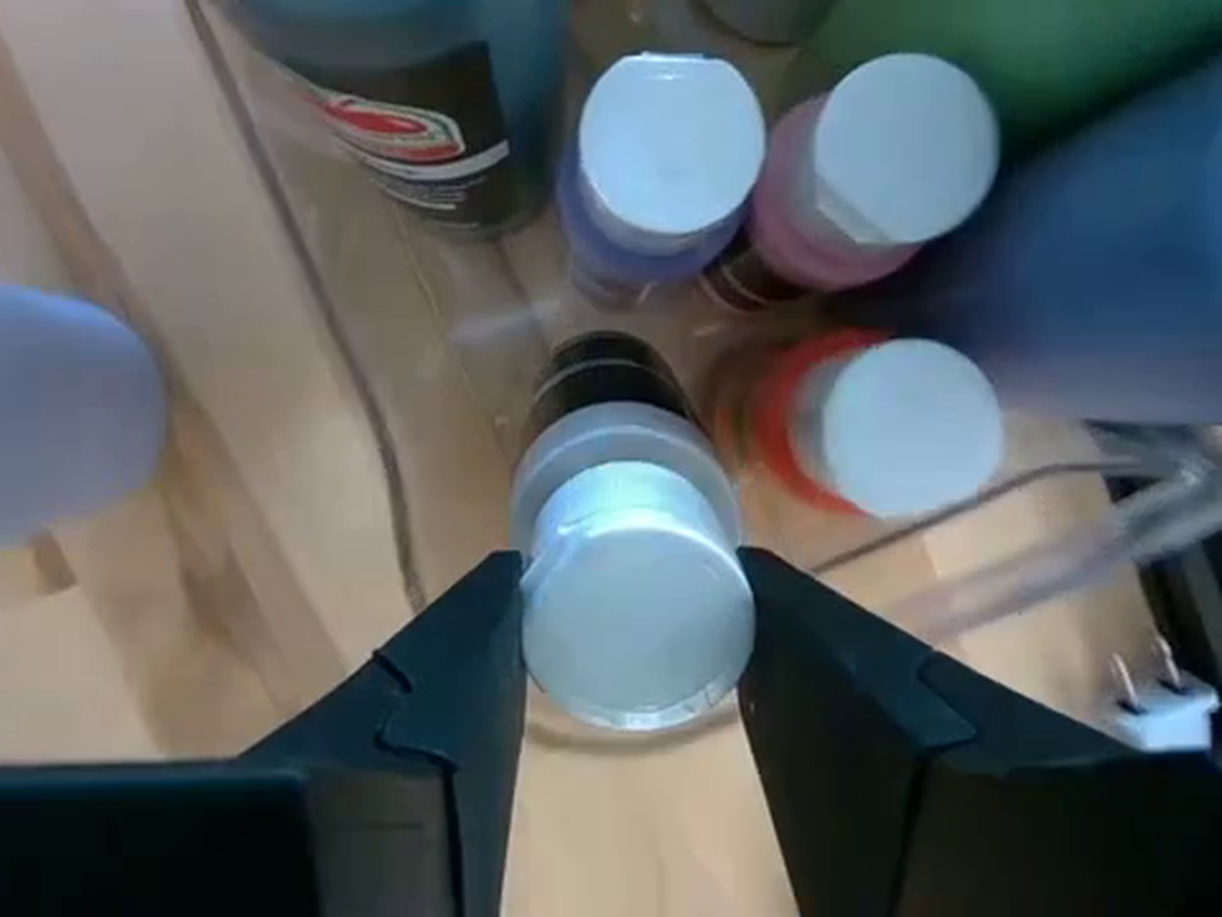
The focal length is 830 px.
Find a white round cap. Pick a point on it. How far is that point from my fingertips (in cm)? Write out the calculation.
Where the fingertips would meet: at (645, 596), depth ≈ 10.9 cm
White round cap: at (635, 587), depth ≈ 9.1 cm
Ahead = object depth − fingertip depth = 9.1 − 10.9 = -1.8 cm
Right of the fingertips ≈ -0.3 cm
Down from the fingertips ≈ -0.4 cm
Total distance = √(ahead² + right² + down²) = √((-1.8)² + (-0.3)² + (-0.4)²) = 1.9 cm
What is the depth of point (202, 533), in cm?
22.8
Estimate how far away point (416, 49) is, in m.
0.096
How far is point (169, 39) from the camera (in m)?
0.217
